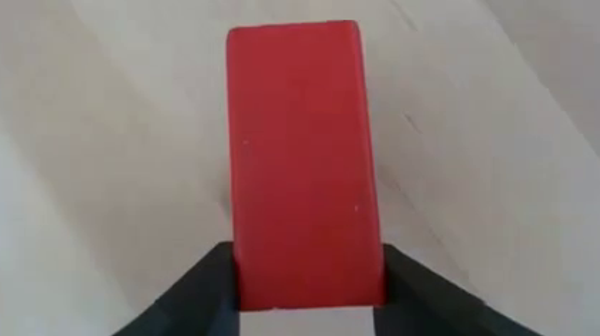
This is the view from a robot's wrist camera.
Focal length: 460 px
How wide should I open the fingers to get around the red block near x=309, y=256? 27 mm
